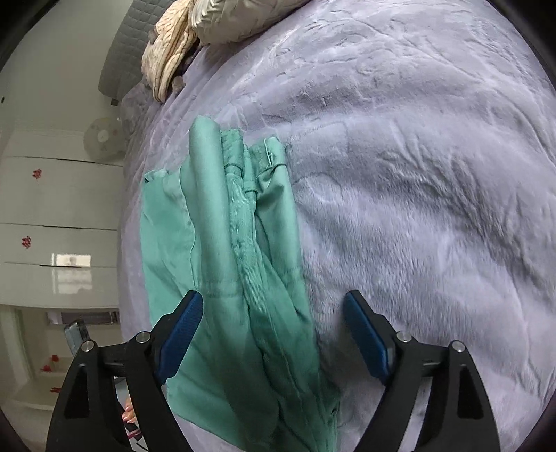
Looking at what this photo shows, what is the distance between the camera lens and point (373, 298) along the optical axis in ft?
0.344

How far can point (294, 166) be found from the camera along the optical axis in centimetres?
15.1

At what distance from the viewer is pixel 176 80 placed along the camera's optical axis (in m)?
0.432

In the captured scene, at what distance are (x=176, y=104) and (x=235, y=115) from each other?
34.0 centimetres

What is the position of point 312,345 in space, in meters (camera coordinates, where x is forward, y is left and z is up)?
(0.123, -0.025, -0.070)

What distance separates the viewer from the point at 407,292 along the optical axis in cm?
9.1

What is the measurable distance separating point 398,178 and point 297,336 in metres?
0.110

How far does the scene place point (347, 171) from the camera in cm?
12.1

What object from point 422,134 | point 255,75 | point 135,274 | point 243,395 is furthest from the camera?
point 135,274

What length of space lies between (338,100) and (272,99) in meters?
0.072

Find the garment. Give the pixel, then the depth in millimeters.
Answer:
[222, 243], 135 millimeters

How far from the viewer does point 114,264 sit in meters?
1.573

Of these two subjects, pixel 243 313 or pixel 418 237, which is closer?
pixel 418 237

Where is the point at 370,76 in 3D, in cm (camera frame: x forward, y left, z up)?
(10.2, -6.4, 10.6)

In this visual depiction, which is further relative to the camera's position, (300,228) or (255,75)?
(255,75)

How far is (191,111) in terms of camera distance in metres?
0.336

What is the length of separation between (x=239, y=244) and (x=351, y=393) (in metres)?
0.125

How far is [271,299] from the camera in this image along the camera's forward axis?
0.131 metres
